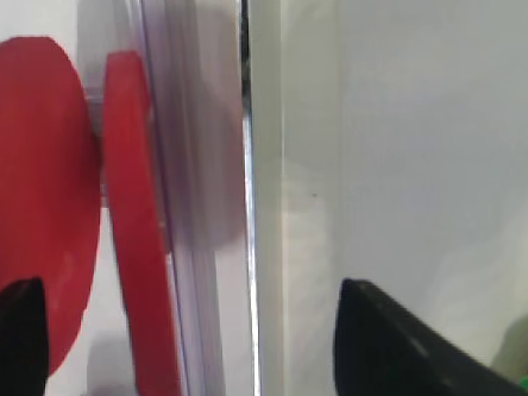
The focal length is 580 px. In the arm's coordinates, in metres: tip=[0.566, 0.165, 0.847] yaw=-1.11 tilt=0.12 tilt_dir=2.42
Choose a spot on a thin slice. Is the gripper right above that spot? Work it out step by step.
Thin slice: pixel (137, 264)
Spot straight below the gripper: (190, 301)
Offset right in the image ≈ -0.009 m
Offset up in the image ≈ 0.017 m
Image right, in the arm's axes = (cos(yaw), sin(yaw)) = (cos(-1.11), sin(-1.11)) = (0.445, -0.896)
Image up, in the arm's axes = (-sin(yaw), cos(yaw)) = (0.896, 0.445)
Move = offset right × image right + offset up × image up = -0.009 × (0.445, -0.896) + 0.017 × (0.896, 0.445) = (0.011, 0.016) m
New position = tip + move = (0.566, 0.165) + (0.011, 0.016) = (0.577, 0.181) m
Length of the move = √(0.011² + 0.016²) = 0.019 m
Lined up (within 0.02 m)? 0.019 < 0.02, so yes
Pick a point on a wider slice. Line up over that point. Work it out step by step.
Wider slice: pixel (0, 206)
Spot straight below the gripper: (190, 301)
Offset right in the image ≈ -0.035 m
Offset up in the image ≈ 0.023 m
Image right, in the arm's axes = (cos(yaw), sin(yaw)) = (cos(-1.11), sin(-1.11)) = (0.445, -0.896)
Image up, in the arm's axes = (-sin(yaw), cos(yaw)) = (0.896, 0.445)
Move = offset right × image right + offset up × image up = -0.035 × (0.445, -0.896) + 0.023 × (0.896, 0.445) = (0.005, 0.042) m
New position = tip + move = (0.566, 0.165) + (0.005, 0.042) = (0.571, 0.207) m
Length of the move = √(0.005² + 0.042²) = 0.042 m
Lined up before the move (within 0.02 m)? 0.042 ≥ 0.02, so no
